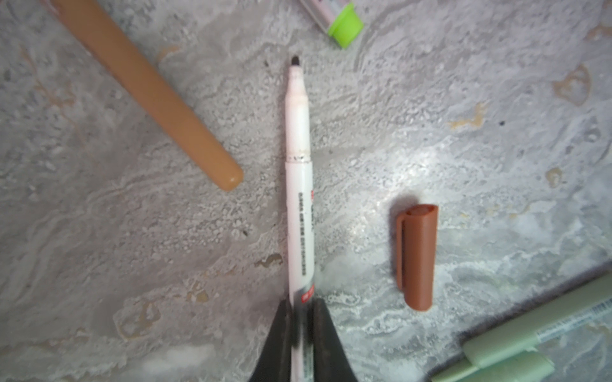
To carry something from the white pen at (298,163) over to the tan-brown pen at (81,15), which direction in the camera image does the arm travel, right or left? left
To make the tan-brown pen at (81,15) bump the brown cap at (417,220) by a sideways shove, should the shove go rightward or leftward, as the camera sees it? rightward
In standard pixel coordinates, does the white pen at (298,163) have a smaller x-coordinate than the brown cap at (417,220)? yes
